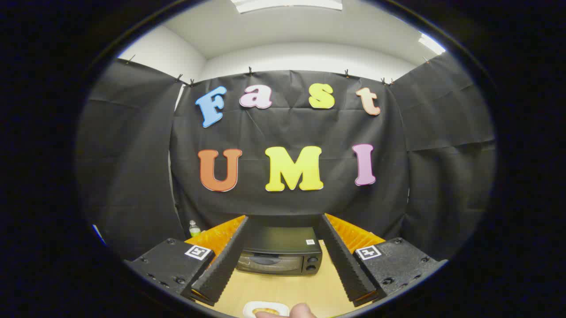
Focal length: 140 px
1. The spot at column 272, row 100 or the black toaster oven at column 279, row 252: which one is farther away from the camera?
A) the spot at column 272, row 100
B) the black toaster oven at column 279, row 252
A)
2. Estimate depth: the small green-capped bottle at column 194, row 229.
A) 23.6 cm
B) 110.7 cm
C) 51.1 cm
C)
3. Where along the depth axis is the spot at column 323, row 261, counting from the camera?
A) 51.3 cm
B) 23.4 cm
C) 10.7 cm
A)
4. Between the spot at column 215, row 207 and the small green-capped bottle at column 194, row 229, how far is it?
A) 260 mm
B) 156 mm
A)
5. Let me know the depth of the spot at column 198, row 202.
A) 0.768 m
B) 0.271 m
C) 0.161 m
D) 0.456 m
A)
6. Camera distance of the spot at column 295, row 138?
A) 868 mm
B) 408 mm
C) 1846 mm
A)
